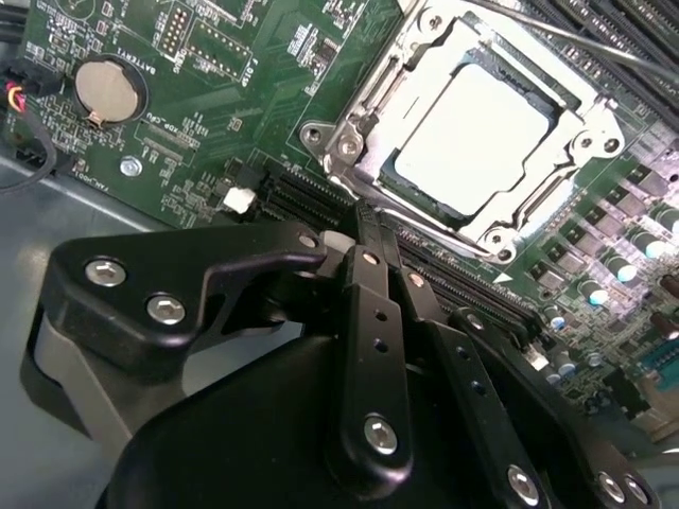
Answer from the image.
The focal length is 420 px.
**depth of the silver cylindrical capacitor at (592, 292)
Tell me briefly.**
Maybe 17.9 cm.

